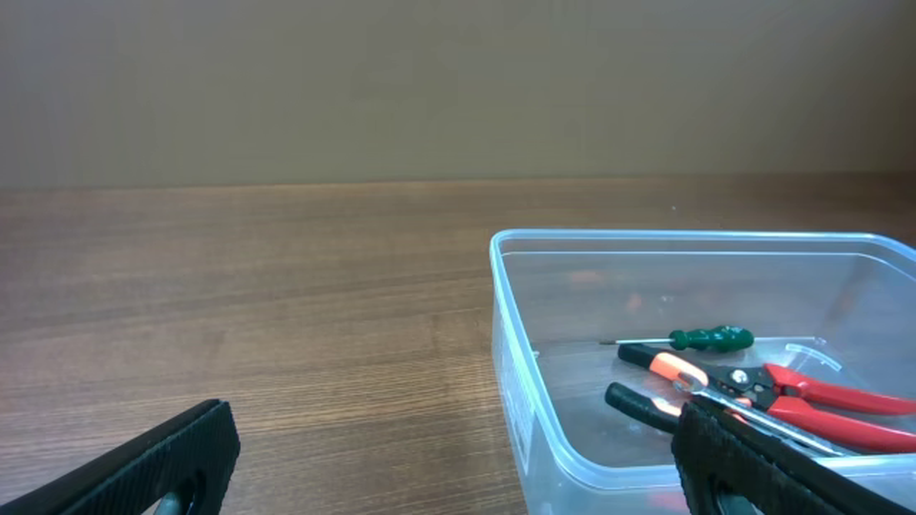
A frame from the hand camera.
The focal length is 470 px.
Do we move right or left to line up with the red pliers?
Right
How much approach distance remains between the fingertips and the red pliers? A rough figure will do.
About 18 centimeters
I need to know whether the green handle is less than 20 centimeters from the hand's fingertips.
No
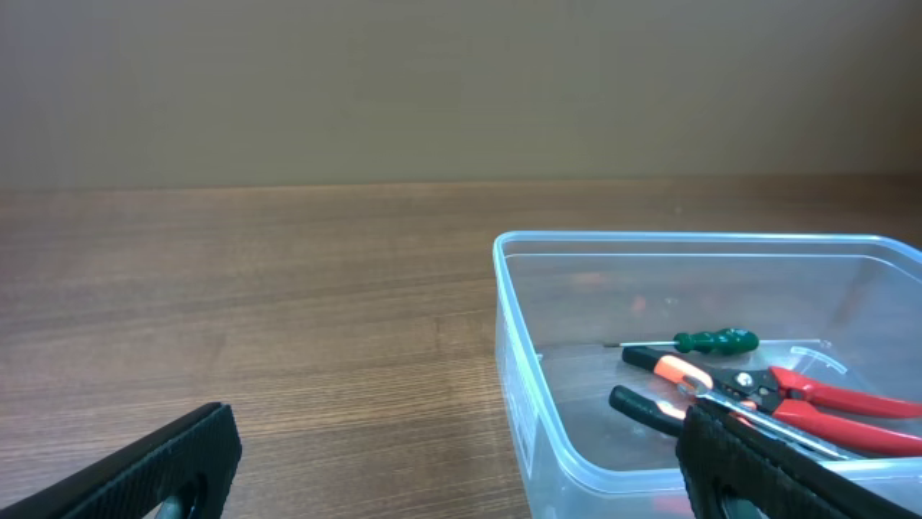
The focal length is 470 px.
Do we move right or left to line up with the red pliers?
Right
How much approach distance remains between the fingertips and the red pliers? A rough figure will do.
About 18 centimeters
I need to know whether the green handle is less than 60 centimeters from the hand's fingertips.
Yes
